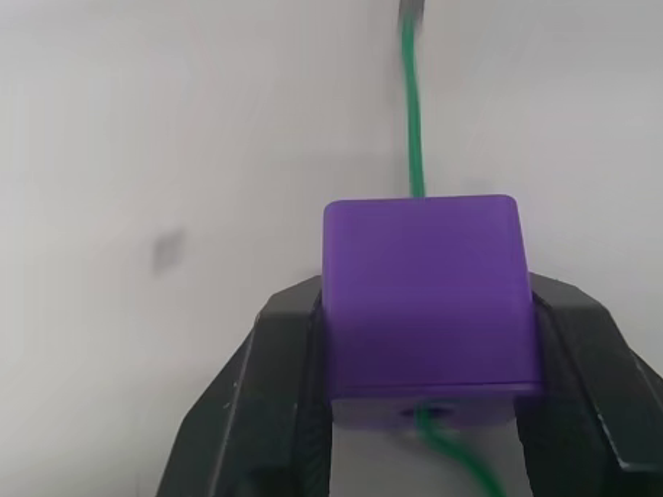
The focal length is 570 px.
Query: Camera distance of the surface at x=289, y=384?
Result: 7 centimetres
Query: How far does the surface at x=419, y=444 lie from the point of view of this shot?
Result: 9 centimetres
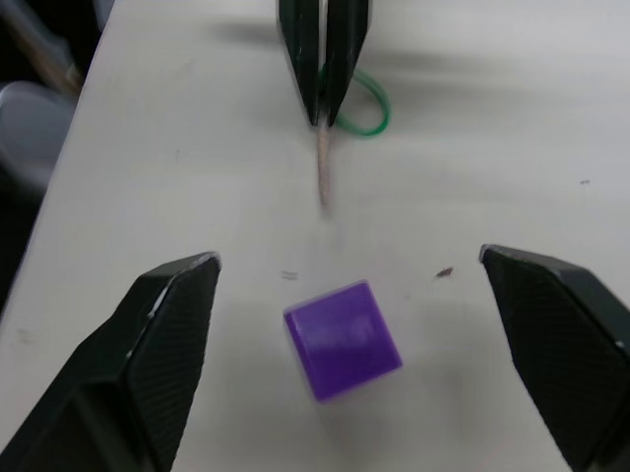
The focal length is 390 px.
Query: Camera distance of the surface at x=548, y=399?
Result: 7 centimetres
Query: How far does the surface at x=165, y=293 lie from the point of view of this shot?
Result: 7 centimetres
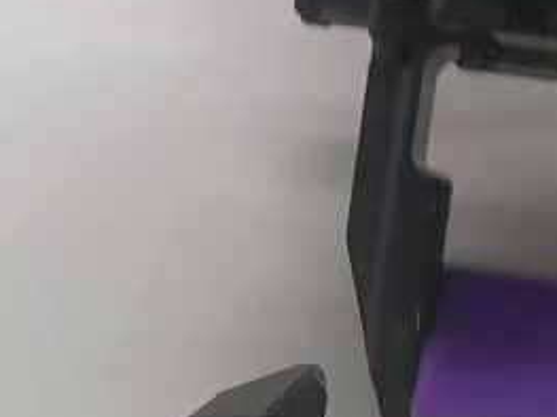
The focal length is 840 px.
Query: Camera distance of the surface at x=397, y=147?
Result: 13 centimetres
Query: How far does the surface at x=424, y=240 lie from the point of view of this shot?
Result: 13 centimetres
